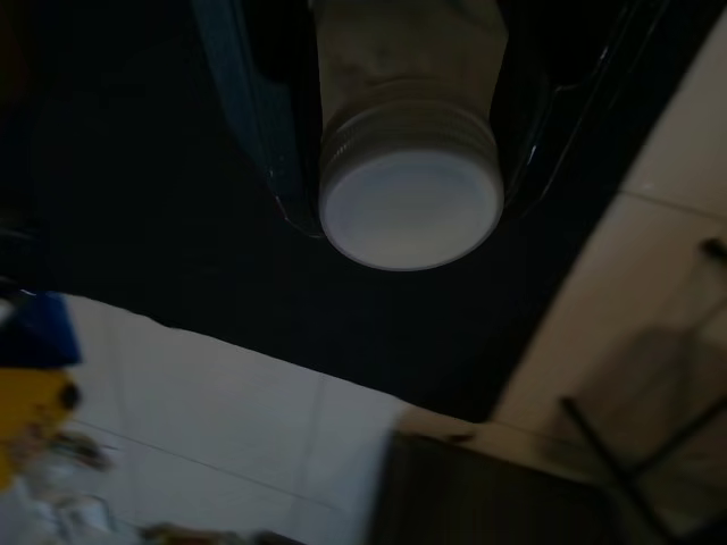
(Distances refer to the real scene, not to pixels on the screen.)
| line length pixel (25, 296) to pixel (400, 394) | 96 centimetres |
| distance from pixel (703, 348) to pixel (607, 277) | 25 centimetres |
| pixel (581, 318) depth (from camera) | 87 centimetres |
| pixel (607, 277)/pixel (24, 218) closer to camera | Pixel (607, 277) |
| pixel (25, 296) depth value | 112 centimetres |
